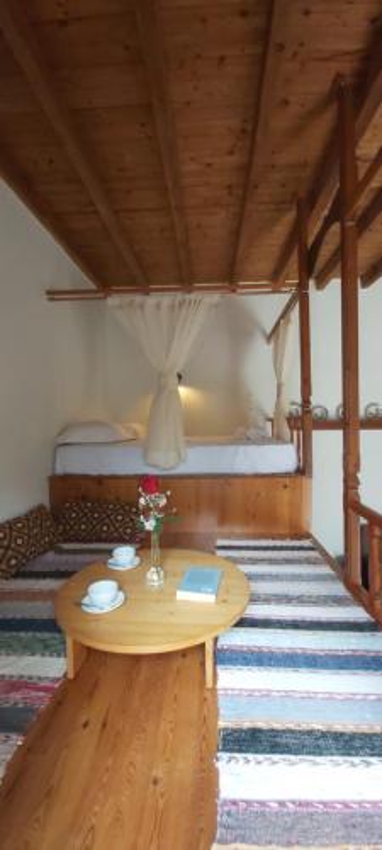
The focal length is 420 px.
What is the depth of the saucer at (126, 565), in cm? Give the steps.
Edges: (107, 565), (140, 562)
Physical size ≈ 16.9 cm
Apparent size = √((140 - 107)² + (565 - 562)²) = 33 px
Distance = focal length · physical size / apparent size = 420 · 16.9 / 33 = 215.1 cm
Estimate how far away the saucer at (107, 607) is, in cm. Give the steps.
Edges: (81, 608), (124, 599)
Physical size ≈ 18.5 cm
Apparent size = √((124 - 81)² + (608 - 599)²) = 44 px
Distance = focal length · physical size / apparent size = 420 · 18.5 / 44 = 176.6 cm
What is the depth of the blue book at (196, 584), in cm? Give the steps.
Edges: (178, 585), (220, 585)
Physical size ≈ 19.4 cm
Apparent size = 220 - 178 = 42 px
Distance = focal length · physical size / apparent size = 420 · 19.4 / 42 = 194.0 cm
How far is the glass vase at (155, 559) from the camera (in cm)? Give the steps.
Edges: (155, 530), (154, 587)
Physical size ≈ 27.5 cm
Apparent size = √((155 - 154)² + (587 - 530)²) = 57 px
Distance = focal length · physical size / apparent size = 420 · 27.5 / 57 = 202.6 cm
